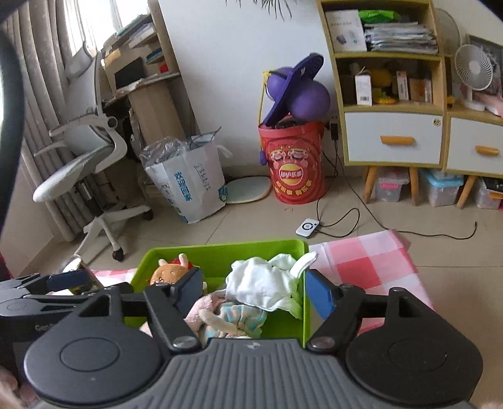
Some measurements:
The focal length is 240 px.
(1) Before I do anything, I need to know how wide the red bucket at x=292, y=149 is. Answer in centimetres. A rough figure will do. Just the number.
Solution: 22
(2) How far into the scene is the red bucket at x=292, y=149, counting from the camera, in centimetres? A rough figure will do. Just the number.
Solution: 86
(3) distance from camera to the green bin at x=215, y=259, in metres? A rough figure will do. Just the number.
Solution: 0.34
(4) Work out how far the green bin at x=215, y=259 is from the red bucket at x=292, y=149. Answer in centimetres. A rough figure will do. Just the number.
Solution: 65
